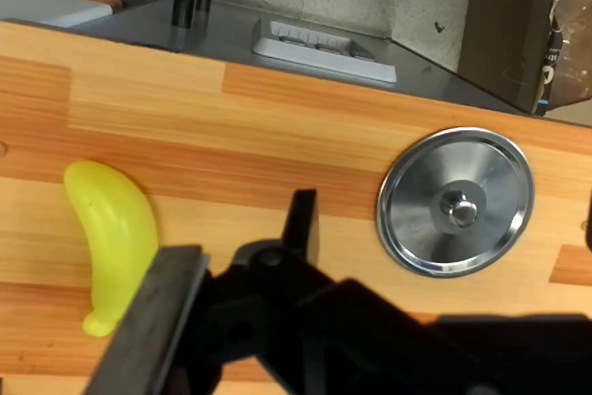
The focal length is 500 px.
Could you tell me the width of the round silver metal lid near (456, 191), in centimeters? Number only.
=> 10.0
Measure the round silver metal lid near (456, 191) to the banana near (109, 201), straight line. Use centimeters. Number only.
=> 18.7
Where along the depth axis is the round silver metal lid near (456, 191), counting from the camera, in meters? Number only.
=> 0.300
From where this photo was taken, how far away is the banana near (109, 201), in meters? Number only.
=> 0.241
